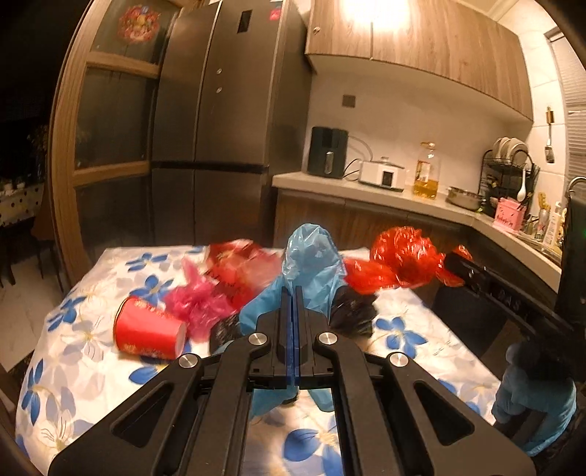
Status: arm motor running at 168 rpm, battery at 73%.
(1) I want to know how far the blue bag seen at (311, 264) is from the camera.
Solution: about 0.134 meters
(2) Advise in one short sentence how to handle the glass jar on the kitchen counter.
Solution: Grip it firmly around its body and keep it upright, as glass can break if dropped.
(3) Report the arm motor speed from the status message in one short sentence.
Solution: The arm motor is running at 168 rpm.
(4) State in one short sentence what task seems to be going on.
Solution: Robot arms seem to be picking up crumpled plastic bags from a table.
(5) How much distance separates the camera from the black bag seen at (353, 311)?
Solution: about 0.281 meters
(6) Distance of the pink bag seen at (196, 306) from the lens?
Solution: about 0.263 meters
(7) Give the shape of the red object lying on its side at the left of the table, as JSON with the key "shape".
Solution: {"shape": "cylindrical"}
